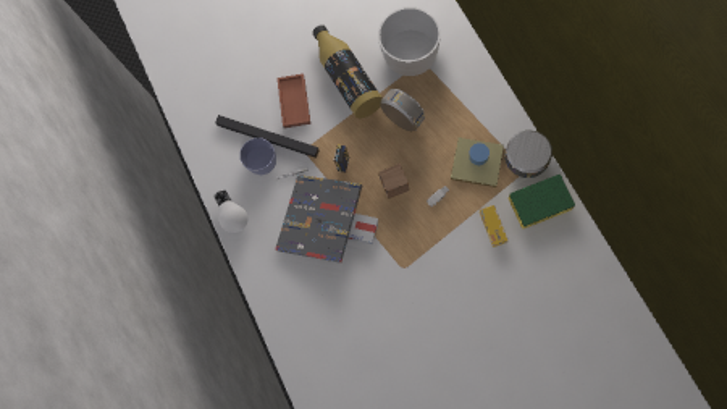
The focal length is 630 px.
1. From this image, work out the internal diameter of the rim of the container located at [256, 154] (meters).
0.062
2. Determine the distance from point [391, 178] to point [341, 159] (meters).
0.097
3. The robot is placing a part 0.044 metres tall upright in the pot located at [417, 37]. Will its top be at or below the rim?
yes
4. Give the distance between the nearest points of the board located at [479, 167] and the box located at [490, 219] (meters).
0.040
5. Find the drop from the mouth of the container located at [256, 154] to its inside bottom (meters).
0.029
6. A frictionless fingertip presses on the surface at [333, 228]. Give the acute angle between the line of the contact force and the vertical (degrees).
13
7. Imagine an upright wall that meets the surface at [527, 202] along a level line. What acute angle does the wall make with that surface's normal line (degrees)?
0
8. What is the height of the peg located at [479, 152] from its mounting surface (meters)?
0.019
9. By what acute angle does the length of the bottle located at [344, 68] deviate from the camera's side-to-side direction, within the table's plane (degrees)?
60
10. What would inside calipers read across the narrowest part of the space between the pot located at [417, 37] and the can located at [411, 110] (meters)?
0.058
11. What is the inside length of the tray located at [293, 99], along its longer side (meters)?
0.096
